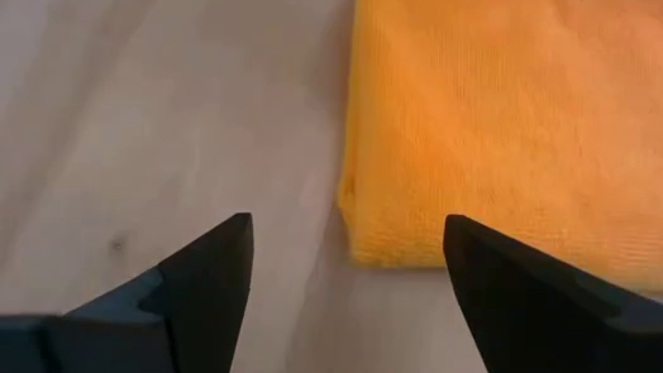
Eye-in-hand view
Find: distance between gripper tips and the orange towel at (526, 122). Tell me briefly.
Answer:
The orange towel at (526, 122) is located 10.9 cm from the end effector's fingertips.
